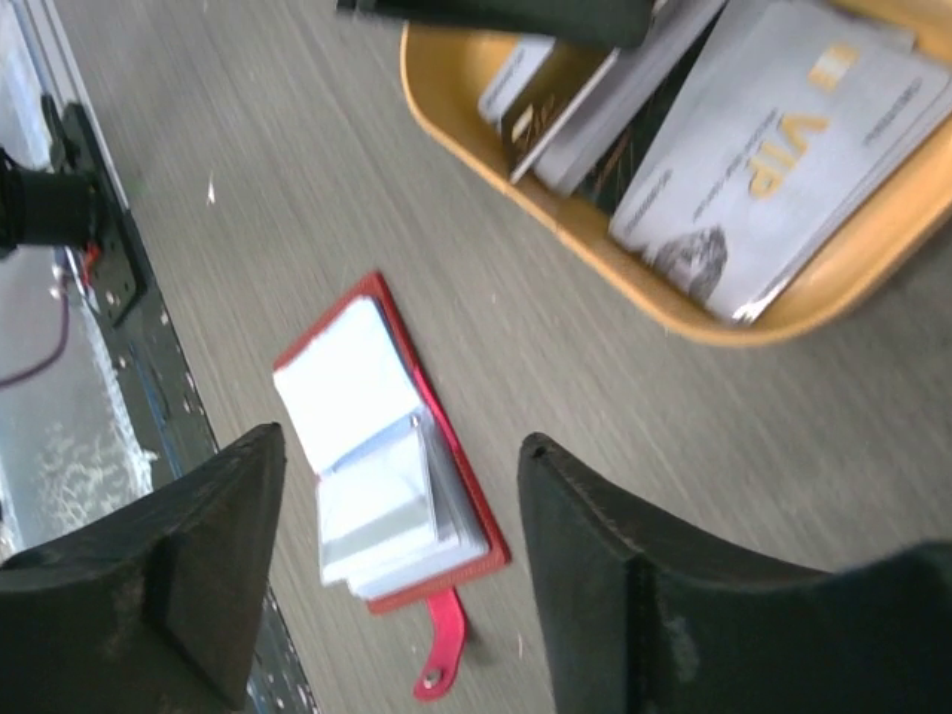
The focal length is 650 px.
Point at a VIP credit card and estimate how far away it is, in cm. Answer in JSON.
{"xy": [820, 95], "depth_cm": 18.7}
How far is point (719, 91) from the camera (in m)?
0.21
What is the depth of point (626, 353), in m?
0.25
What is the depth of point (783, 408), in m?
0.21
